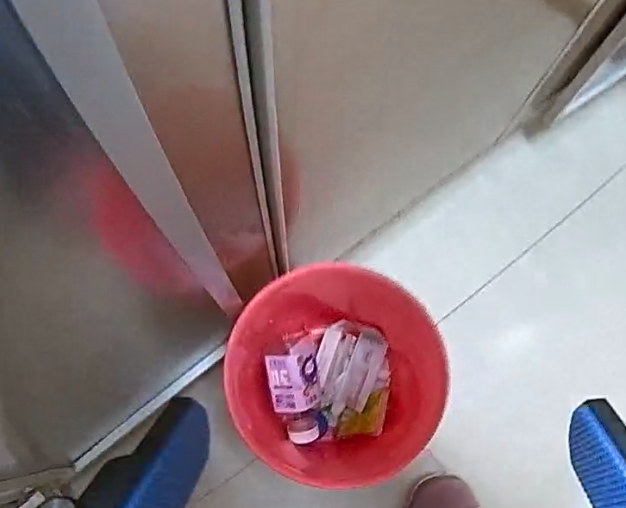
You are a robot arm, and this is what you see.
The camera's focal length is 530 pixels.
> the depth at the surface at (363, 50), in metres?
The camera is 0.25 metres from the surface at (363, 50).
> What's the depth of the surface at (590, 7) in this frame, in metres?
Estimated at 0.42 metres.
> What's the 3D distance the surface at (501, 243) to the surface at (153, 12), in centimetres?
They're about 70 centimetres apart.
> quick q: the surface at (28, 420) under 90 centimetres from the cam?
Yes.
